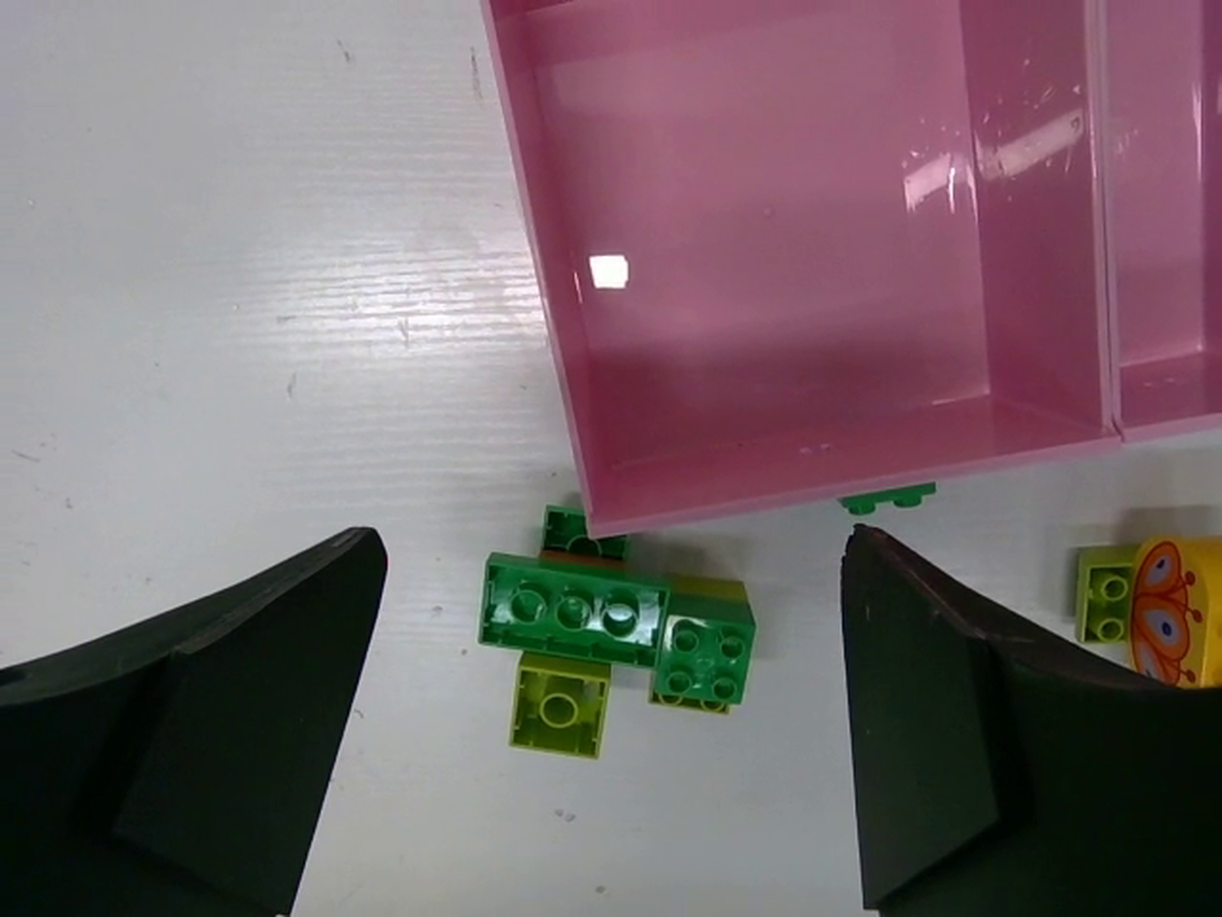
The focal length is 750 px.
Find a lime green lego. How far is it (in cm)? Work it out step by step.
Pixel: (562, 692)
Opposite edges: (515, 699), (604, 712)
Span in the image = √((604 − 515)² + (712 − 699)²) = 90 px
True span ≈ 3.1 cm
Depth = focal length × true span ÷ span in the image = 750 × 3.1 ÷ 90 = 25.8 cm
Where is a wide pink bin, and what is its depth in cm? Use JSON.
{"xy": [816, 214], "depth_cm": 26.2}
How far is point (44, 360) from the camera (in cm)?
29.1
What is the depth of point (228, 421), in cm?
29.3
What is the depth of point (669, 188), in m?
0.263
